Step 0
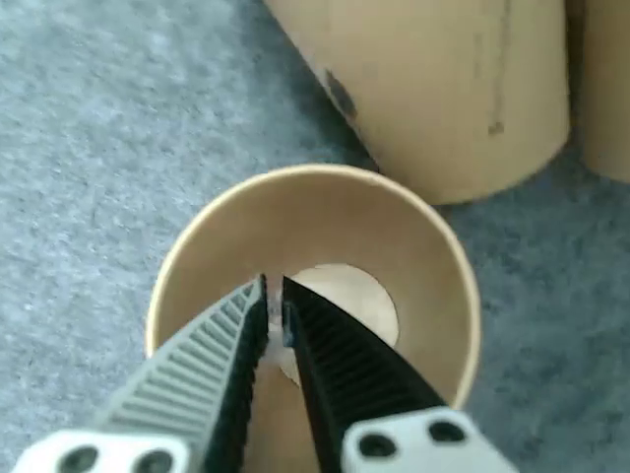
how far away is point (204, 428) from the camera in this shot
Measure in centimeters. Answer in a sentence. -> That's 8.2 cm.
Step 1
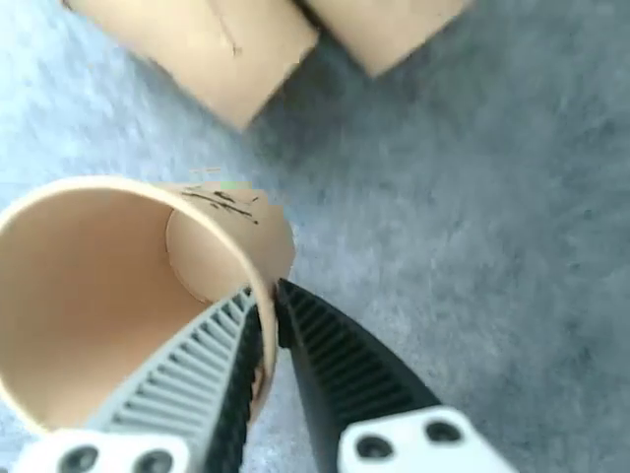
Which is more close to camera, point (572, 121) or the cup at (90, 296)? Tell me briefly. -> the cup at (90, 296)
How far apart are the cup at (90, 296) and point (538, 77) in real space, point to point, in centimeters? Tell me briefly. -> Estimated: 21.5 cm.
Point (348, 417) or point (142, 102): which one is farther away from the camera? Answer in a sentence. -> Point (142, 102) sits farther back.
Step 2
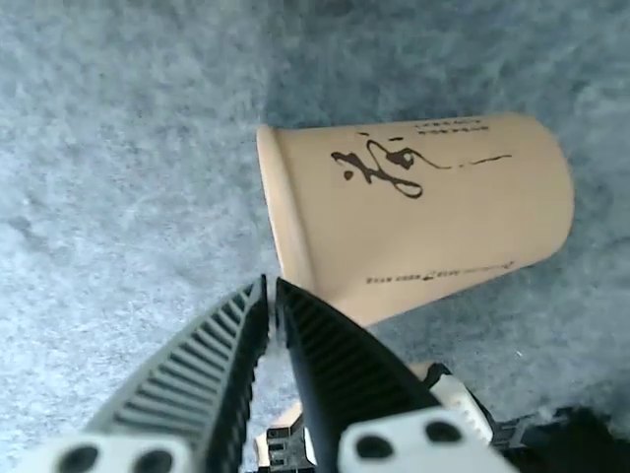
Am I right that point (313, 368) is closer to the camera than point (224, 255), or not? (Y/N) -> Y
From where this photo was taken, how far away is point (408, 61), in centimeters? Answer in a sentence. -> The depth is 14.7 cm.
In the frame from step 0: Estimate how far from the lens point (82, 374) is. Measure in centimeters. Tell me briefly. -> About 21.1 cm from the camera.
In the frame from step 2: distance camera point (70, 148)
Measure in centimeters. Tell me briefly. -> Somewhere near 15.8 cm.
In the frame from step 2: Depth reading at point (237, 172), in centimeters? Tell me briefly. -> Around 16.9 cm.
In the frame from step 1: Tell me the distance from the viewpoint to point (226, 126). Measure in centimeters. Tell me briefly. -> 22.2 cm.
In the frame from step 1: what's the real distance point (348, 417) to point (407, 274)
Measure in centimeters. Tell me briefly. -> approx 16.3 cm
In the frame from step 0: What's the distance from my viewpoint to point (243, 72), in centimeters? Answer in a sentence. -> It's 13.8 cm away.
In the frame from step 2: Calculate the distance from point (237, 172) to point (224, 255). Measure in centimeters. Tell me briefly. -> Roughly 4.0 cm.
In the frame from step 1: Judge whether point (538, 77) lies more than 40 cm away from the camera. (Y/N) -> N
